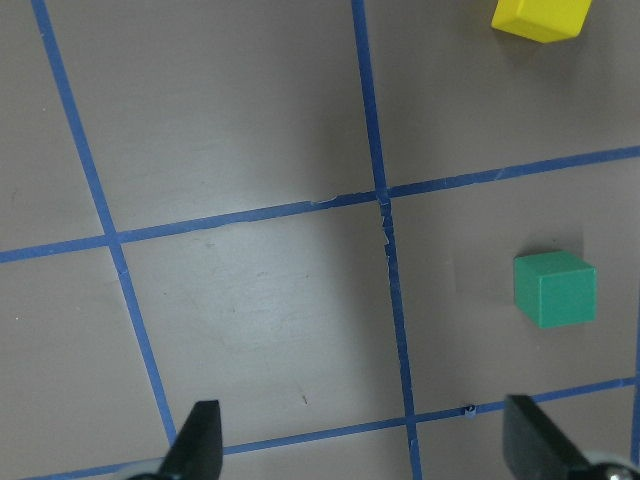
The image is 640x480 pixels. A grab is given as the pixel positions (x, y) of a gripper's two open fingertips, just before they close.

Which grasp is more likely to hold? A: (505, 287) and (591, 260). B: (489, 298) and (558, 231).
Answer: A

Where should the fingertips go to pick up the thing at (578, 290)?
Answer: [[511, 314], [584, 251]]

